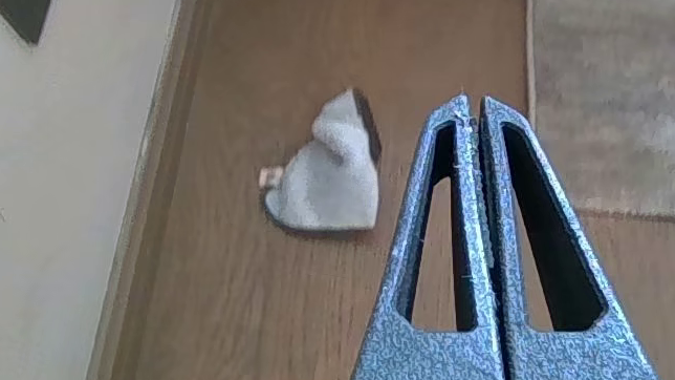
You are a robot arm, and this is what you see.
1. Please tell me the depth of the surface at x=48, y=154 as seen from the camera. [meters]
0.531 m
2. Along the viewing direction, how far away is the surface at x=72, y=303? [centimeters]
60.3 cm
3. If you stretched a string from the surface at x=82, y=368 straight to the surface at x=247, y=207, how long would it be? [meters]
0.234 m
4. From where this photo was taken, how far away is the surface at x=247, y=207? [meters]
0.779 m
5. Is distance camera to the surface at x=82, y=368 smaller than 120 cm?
Yes
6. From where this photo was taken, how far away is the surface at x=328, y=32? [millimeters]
854 mm
